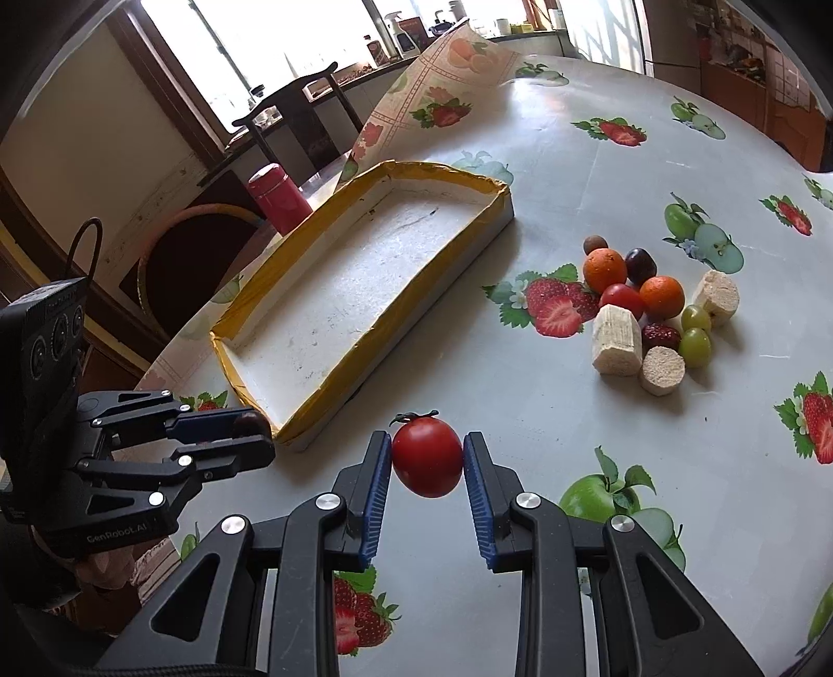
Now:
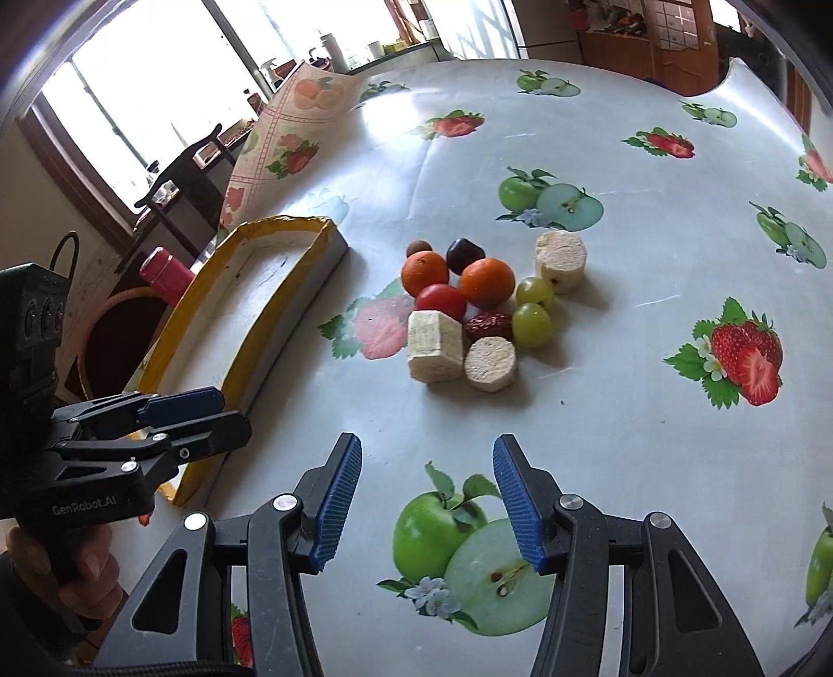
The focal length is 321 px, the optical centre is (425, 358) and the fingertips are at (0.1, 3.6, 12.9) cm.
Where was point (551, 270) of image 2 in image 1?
[715, 305]
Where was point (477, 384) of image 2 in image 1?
[650, 386]
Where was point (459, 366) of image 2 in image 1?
[639, 365]
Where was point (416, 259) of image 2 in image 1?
[605, 254]
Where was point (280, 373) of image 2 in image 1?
[431, 323]
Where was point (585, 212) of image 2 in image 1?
[730, 258]
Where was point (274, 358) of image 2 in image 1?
[428, 306]
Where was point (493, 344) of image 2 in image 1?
[667, 354]
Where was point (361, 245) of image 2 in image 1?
[527, 218]
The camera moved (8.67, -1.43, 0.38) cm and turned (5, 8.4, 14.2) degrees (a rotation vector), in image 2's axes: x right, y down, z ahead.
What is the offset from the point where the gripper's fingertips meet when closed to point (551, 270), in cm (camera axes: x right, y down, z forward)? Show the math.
In image 1: (715, 305)
Lens distortion: too large to triangulate
Depth by eye ~ 18.1 cm
Right of the camera ~ 7.8 cm
Down from the camera ~ -5.4 cm
Offset = (right, down, depth) - fingertips = (7.8, -5.4, 18.1) - (0.1, 3.6, 12.9) = (7.7, -9.0, 5.2) cm
Between the fingers? no
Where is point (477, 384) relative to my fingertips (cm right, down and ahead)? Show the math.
In image 1: (650, 386)
Lens distortion: too large to triangulate
Depth by eye ~ 17.6 cm
Right of the camera = (x - centre x) * depth / focal length = (477 - 425) * 17.6 / 321 = 2.9 cm
Down from the camera = (y - centre y) * depth / focal length = (384 - 358) * 17.6 / 321 = 1.4 cm
Offset = (right, down, depth) - fingertips = (2.9, 1.4, 17.6) - (0.1, 3.6, 12.9) = (2.8, -2.2, 4.7) cm
Between the fingers? no
